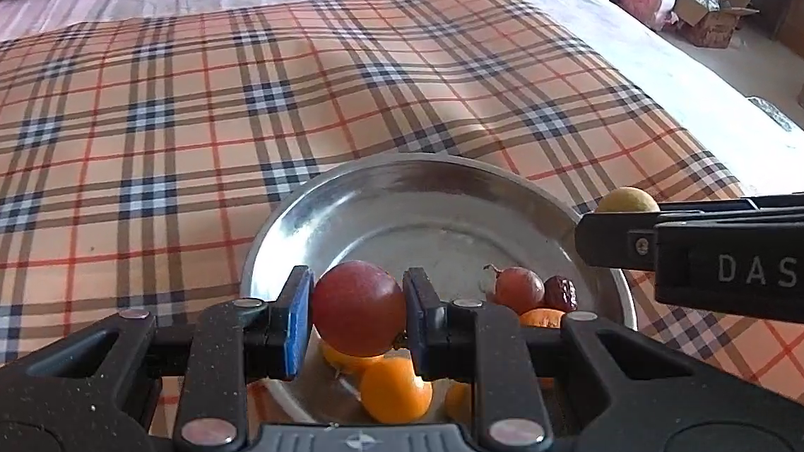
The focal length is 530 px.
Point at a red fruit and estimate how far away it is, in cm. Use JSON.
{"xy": [357, 306], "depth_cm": 13.2}
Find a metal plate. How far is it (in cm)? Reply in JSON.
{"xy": [448, 217], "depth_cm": 33.2}
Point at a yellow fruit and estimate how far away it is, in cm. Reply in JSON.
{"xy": [393, 392], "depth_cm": 21.6}
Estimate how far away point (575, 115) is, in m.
0.397
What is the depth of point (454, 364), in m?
0.098
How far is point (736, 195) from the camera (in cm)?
31.9
